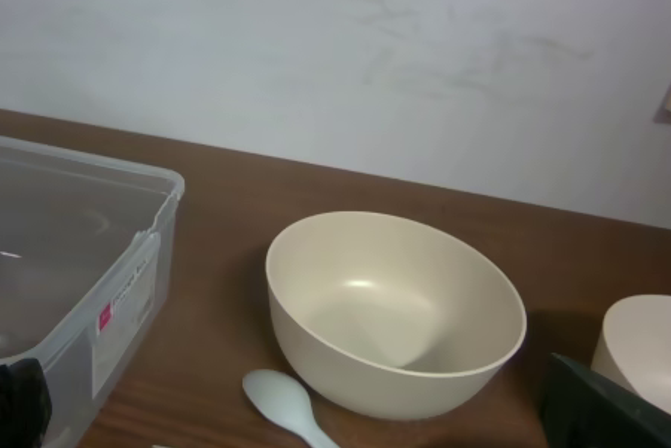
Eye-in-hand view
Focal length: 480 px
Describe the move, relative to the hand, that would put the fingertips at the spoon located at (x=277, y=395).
0.003 meters to the left, 0.154 meters down and 0.148 meters forward
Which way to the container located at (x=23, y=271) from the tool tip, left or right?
left
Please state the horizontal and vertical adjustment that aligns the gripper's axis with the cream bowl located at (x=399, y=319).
0.090 meters to the right and 0.164 meters down
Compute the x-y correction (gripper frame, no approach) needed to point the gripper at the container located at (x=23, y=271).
0.202 meters to the left and 0.128 meters down
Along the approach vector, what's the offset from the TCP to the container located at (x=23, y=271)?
0.245 meters
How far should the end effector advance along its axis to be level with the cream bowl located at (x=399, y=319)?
0.235 meters
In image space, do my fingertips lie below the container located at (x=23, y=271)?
yes
